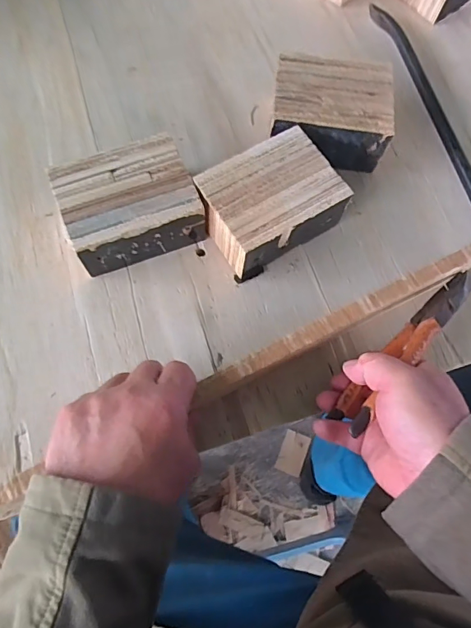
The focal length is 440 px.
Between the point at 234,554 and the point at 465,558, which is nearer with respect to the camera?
the point at 465,558

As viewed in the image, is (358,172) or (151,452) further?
(358,172)

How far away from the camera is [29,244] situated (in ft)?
1.50

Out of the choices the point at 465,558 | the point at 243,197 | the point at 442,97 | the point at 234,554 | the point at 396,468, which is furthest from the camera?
the point at 442,97

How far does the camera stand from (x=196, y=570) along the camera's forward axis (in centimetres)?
44.1

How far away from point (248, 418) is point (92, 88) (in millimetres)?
423

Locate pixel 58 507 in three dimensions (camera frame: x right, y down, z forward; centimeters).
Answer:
(-10.7, 11.6, 26.5)

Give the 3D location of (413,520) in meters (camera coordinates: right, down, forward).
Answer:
(0.113, 0.130, 0.280)

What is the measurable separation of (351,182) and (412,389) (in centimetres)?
26.6

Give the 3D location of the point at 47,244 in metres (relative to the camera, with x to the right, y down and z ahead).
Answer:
(-0.193, -0.072, 0.455)

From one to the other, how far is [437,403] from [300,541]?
31.12 inches

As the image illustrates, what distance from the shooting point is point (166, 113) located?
51.2 cm

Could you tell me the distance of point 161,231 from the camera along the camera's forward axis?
40.9 cm

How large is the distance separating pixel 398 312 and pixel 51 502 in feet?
1.11

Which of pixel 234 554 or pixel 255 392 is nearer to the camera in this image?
pixel 255 392

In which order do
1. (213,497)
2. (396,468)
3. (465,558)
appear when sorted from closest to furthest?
(465,558) < (396,468) < (213,497)

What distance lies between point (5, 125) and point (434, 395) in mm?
520

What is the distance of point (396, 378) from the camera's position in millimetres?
306

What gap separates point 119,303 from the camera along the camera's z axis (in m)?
0.43

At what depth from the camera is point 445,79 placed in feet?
1.74

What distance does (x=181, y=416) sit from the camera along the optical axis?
309 mm

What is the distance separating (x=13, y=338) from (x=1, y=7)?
17.41 inches

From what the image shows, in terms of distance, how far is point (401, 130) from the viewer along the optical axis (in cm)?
50.5
